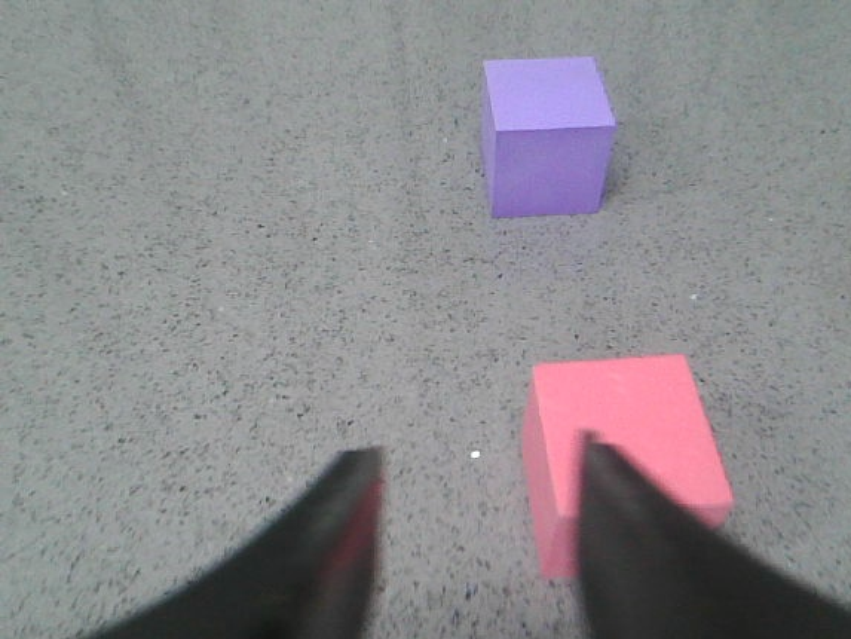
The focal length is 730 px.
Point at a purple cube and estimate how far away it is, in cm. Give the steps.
Position in the image: (550, 125)
Edge pixels: (546, 60), (551, 212)
Apparent size = √((551 − 546)² + (212 − 60)²) = 152 px
Real size ≈ 8.2 cm
Distance from the camera = focal length × real size ÷ apparent size = 730 × 8.2 ÷ 152 = 39.4 cm
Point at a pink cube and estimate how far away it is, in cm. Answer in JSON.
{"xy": [642, 404], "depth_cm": 26.6}
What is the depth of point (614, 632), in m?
0.096
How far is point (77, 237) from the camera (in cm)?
39.7
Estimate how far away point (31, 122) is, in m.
0.457
